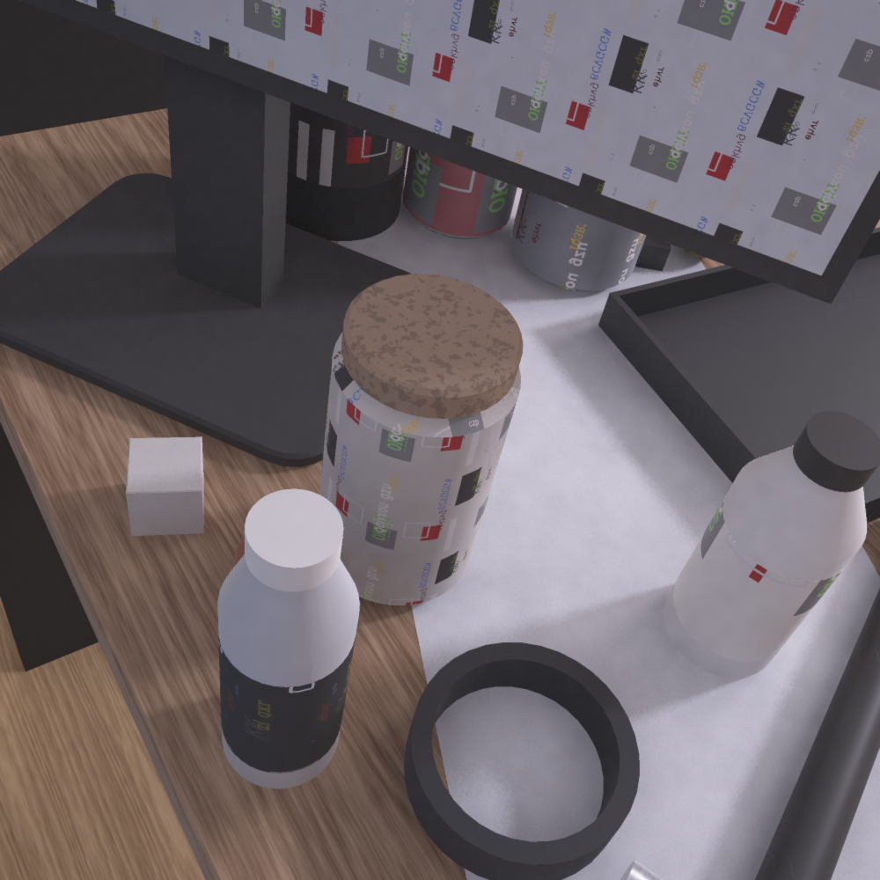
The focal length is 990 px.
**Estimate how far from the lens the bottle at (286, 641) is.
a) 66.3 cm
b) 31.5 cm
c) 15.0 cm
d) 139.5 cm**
b

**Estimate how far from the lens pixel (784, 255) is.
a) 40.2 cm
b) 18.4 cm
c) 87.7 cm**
a

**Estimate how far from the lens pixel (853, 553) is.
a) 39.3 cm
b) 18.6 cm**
a

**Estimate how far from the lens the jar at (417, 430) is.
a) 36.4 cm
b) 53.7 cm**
a

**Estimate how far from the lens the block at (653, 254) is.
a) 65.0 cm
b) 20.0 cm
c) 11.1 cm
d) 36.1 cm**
a

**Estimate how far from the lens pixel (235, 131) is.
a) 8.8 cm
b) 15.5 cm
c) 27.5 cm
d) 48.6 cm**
d

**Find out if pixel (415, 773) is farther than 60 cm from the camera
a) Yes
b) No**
b

